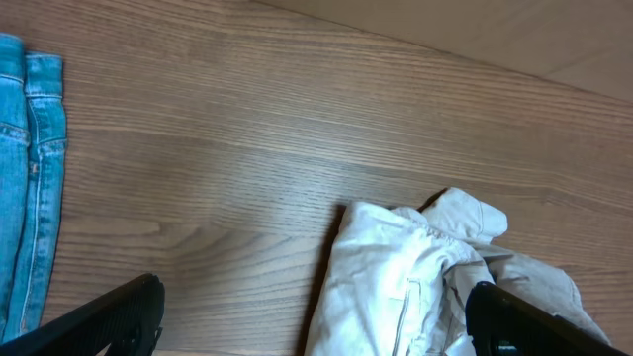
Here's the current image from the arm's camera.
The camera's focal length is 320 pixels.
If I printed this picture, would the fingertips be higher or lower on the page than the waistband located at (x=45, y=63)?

In the picture, the fingertips appear lower than the waistband located at (x=45, y=63).

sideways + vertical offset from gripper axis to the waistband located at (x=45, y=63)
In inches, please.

Move 10.0 inches to the left and 1.5 inches up.

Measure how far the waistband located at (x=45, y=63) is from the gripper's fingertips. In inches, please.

Something like 13.9 inches.

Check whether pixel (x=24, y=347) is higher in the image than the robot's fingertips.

No.

